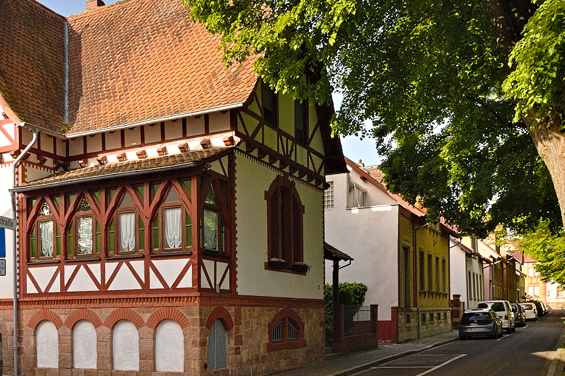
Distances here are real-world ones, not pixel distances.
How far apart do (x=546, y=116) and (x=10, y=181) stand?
41.0 ft

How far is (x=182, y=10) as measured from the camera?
2231 centimetres

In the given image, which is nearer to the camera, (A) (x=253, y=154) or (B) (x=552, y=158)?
(B) (x=552, y=158)

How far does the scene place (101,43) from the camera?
23044 millimetres

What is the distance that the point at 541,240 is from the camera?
190ft

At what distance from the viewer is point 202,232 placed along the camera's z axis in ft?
53.6

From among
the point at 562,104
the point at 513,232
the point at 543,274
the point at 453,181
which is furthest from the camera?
the point at 543,274

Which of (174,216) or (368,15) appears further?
(174,216)

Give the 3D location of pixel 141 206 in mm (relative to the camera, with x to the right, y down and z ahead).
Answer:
(-3122, 395, 16830)

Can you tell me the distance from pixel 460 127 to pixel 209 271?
6524 mm

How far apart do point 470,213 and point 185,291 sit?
9.18 meters

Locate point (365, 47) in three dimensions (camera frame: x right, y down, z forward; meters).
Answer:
(1.69, -2.85, 15.43)

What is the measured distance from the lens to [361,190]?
33.3 meters

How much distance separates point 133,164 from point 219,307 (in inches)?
149

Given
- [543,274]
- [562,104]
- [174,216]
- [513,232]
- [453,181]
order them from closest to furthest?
[562,104] → [174,216] → [453,181] → [513,232] → [543,274]

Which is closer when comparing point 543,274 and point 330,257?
point 330,257

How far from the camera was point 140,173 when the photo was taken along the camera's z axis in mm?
16448

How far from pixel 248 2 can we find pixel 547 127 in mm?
5896

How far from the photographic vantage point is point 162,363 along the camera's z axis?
1642cm

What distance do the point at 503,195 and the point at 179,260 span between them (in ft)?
31.8

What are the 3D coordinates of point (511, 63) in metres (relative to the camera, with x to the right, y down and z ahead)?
(3.29, -1.80, 11.01)

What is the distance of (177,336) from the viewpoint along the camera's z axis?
1632cm

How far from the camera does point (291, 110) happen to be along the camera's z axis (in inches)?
854
